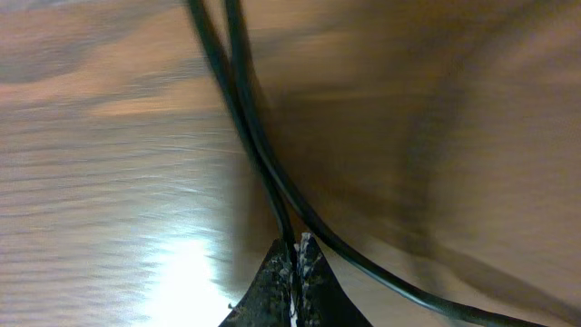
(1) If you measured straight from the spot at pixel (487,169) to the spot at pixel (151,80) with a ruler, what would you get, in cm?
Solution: 12.8 cm.
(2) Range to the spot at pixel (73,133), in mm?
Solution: 106 mm.
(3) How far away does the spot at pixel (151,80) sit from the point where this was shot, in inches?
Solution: 4.1 in.
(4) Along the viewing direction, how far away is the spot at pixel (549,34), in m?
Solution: 0.106 m.
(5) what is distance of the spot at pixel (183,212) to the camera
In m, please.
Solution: 0.109 m.
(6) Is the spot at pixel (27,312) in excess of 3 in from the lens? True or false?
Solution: True.
